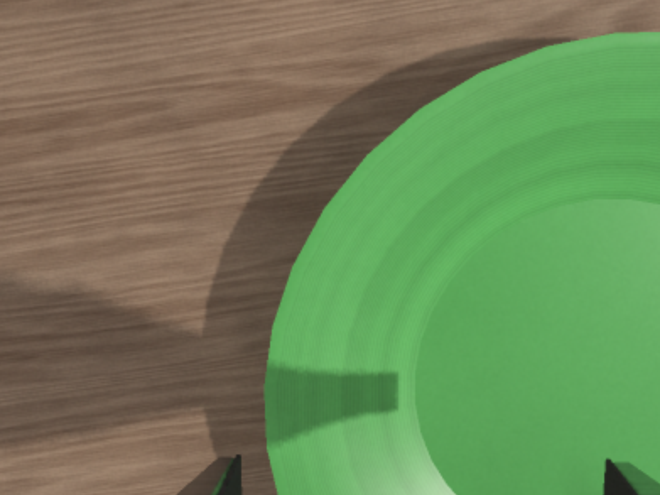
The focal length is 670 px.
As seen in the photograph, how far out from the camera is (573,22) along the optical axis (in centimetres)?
17.4

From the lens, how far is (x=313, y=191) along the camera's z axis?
18.4 cm

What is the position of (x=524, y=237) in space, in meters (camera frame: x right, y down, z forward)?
(0.053, -0.003, 0.180)

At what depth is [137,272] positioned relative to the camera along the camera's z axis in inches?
7.46

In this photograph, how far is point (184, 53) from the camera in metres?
0.180

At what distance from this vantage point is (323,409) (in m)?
0.177

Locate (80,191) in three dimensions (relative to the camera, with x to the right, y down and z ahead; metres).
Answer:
(-0.068, -0.015, 0.186)

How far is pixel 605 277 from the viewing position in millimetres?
181

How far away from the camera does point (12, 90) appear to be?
183 millimetres

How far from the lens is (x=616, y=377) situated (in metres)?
0.185

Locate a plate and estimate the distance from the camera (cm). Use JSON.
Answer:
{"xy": [589, 330], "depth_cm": 18.3}
